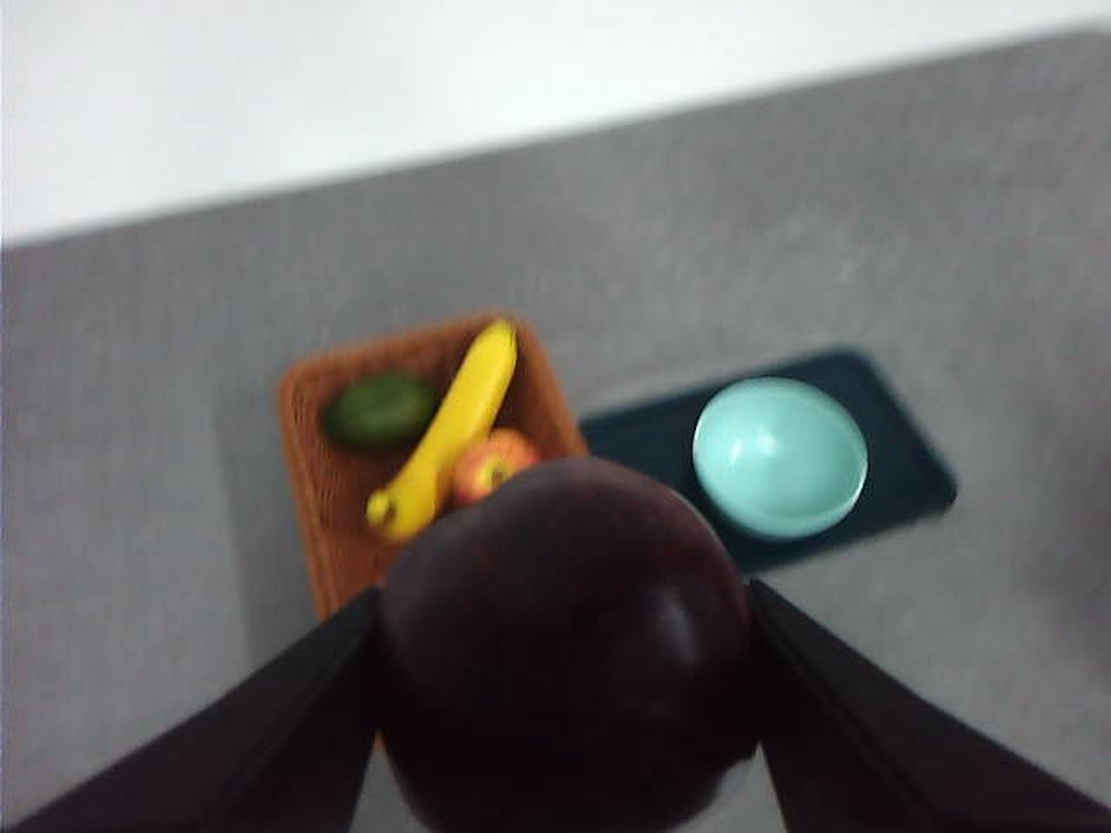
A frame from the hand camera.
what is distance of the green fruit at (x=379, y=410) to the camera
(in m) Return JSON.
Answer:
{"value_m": 0.574}
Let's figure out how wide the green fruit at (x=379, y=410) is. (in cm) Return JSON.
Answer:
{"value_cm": 5.3}
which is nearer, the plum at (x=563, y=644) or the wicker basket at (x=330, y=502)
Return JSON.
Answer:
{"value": "plum"}
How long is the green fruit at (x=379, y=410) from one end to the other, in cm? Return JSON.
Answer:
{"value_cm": 8.7}
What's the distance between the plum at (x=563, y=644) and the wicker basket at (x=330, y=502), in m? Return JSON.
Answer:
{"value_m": 0.492}
